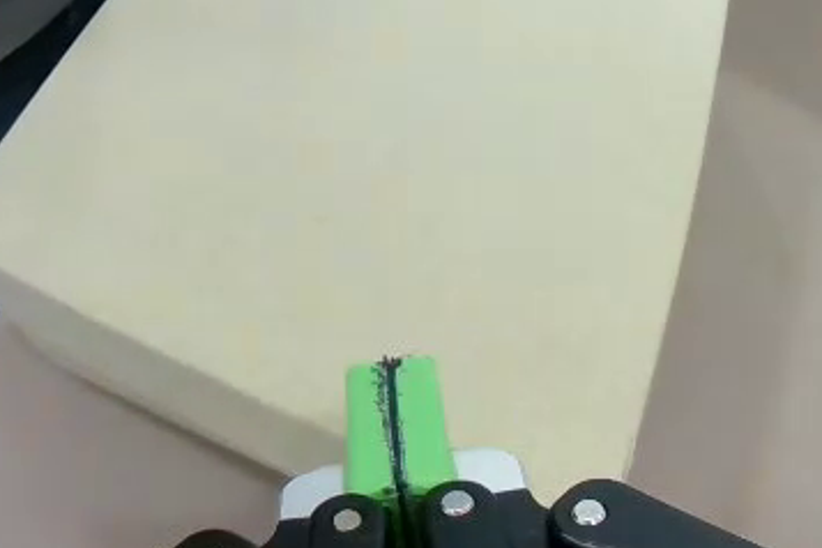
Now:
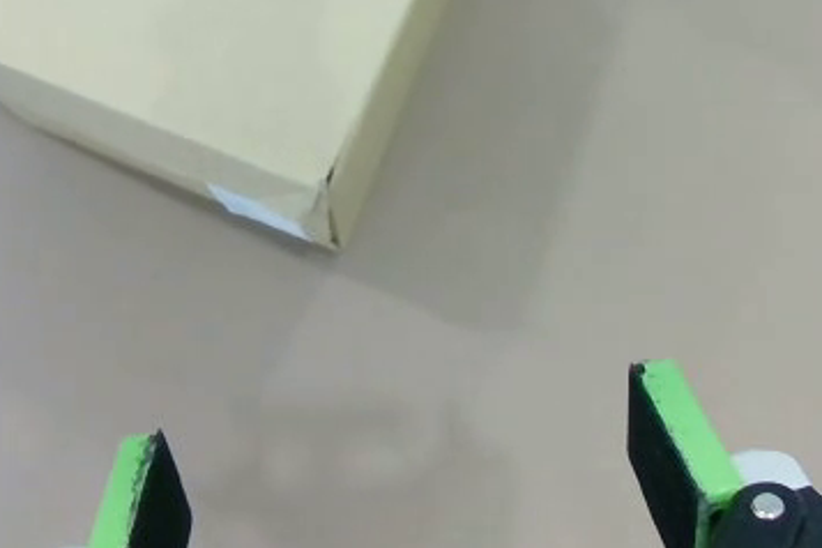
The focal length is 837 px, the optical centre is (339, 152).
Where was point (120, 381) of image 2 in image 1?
out of view
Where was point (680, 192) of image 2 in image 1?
out of view
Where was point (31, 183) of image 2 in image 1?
[53, 443]
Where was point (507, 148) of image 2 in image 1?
[689, 410]
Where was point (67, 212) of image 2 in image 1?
[109, 492]
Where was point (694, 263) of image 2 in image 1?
out of view
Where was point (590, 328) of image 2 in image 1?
out of view
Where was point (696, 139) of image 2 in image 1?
out of view
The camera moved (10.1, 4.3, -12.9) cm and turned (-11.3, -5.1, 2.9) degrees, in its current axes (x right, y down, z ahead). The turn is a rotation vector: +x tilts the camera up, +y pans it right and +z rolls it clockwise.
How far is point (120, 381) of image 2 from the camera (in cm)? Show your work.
Same point in image 1: out of view, so can't triangulate
Depth by eye: about 44.6 cm
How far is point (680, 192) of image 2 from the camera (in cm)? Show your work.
Same point in image 1: out of view, so can't triangulate
Depth by eye: about 47.1 cm
